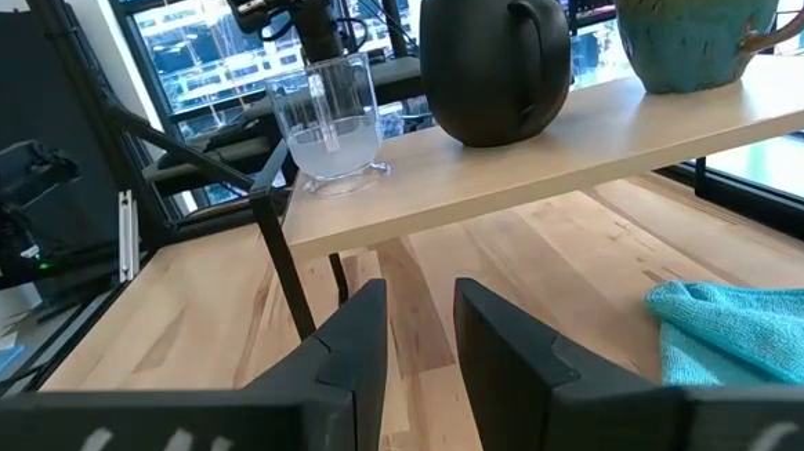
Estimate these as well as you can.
how far is the dark green handled mug in front of gripper along the direction its pointing
(Unit: metres) Just the number. -> 0.228
Along the tool's pointing axis, how far past the tip is the turquoise cloth near (738, 331) (metres)? Just the number. -> 0.134
Given the wrist camera frame, should the end effector be moved up or down to point directly at the turquoise cloth near (738, 331)? -> down
how far left right up down to get on the dark green handled mug
(Unit: metres) -> 0.196 to the right, 0.080 up
By how much, and which way, is the turquoise cloth near (738, 331) off to the side of the gripper (metres)? -> 0.206 to the right
